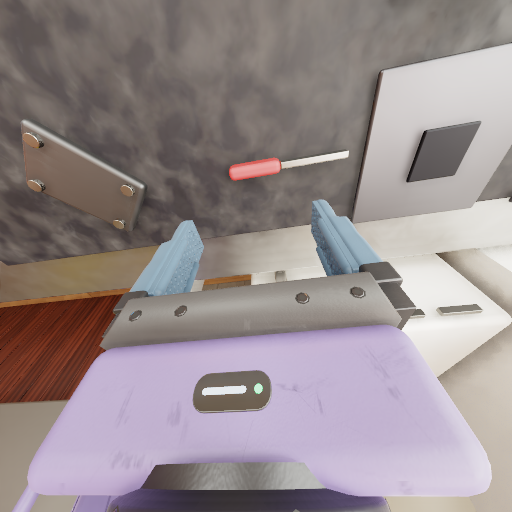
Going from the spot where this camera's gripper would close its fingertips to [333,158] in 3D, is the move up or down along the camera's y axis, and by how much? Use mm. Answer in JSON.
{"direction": "up", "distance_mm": 119}

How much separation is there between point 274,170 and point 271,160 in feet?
0.048

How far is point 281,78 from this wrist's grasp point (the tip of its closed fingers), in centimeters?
21.0

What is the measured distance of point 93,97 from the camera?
0.236 meters

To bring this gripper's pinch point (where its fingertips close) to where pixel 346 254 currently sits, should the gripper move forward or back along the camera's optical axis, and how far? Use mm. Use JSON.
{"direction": "back", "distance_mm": 63}

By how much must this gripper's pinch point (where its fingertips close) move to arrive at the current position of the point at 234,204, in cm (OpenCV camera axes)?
(-3.7, -6.8, 17.8)

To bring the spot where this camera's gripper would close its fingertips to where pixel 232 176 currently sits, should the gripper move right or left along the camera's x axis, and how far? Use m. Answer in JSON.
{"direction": "left", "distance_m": 0.034}

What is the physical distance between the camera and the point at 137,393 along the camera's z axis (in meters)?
0.047

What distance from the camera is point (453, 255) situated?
469 millimetres

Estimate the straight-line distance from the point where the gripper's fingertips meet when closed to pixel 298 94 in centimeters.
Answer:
20.9

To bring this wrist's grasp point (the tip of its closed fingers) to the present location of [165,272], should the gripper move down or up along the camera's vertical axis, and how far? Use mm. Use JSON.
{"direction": "down", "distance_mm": 34}

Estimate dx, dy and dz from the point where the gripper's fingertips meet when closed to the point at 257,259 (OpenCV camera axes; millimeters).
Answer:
(6, 33, 272)

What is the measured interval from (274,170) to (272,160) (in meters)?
0.014

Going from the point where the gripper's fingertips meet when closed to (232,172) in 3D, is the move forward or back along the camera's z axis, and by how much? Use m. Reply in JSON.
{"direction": "forward", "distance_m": 0.125}

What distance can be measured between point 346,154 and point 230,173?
173 mm

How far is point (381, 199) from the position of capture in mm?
314

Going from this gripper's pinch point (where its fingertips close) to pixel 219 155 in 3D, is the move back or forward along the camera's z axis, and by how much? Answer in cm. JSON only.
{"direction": "forward", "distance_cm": 12.8}

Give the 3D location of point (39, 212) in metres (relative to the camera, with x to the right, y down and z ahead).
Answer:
(-0.400, -0.080, 0.338)

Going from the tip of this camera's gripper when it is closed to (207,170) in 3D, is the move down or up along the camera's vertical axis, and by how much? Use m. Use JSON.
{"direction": "up", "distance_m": 0.112}

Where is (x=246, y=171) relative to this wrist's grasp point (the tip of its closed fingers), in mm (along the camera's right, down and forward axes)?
(-12, -102, 124)
